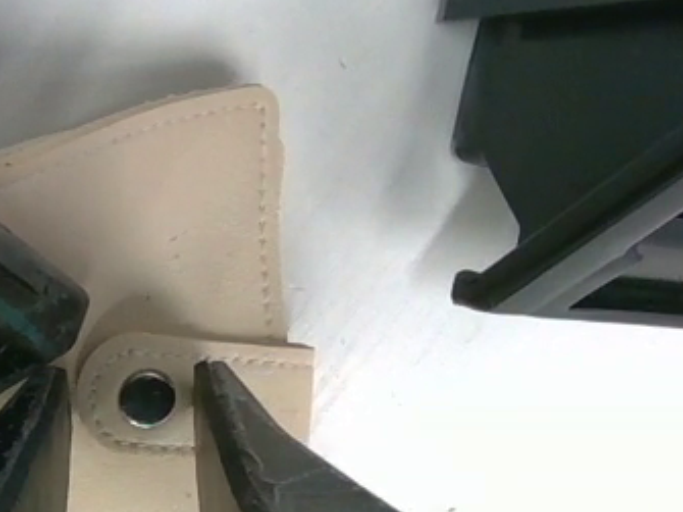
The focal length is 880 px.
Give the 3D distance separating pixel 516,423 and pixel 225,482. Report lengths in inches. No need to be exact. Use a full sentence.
Pixel 516,423 and pixel 225,482 are 5 inches apart.
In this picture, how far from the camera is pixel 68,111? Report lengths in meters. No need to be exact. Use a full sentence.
Along the camera's viewing axis, pixel 68,111 is 0.14 meters out.
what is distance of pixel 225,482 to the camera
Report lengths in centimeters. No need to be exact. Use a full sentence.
The camera is separated from pixel 225,482 by 10 centimeters.
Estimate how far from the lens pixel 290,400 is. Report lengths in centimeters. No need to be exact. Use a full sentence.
The distance between the lens and pixel 290,400 is 16 centimeters.
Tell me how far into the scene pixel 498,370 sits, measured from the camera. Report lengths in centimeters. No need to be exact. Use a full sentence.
Pixel 498,370 is at a depth of 20 centimeters.
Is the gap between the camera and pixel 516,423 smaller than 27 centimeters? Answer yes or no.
Yes.
